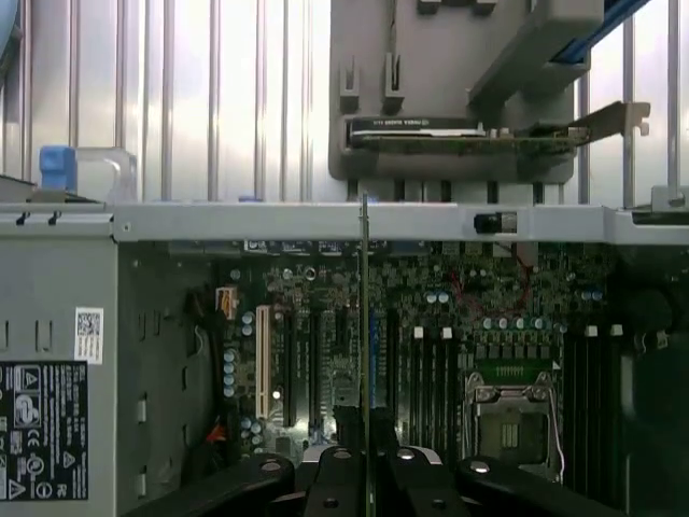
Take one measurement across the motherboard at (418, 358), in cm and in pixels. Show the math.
Physical size: about 27.6 cm
Opposite edges: (223, 354), (567, 362)
Size in the image = sqrt((567 - 223)^2 + (362 - 354)^2) = 344 px
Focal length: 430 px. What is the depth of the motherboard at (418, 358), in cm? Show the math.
Depth = focal length * physical size / size in the image = 430 * 27.6 / 344 = 34.5 cm
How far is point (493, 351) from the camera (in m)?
0.335
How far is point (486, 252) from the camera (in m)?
0.323
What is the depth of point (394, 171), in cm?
35.6
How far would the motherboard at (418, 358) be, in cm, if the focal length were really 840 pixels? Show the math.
Depth = focal length * physical size / size in the image = 840 * 27.6 / 344 = 67.4 cm
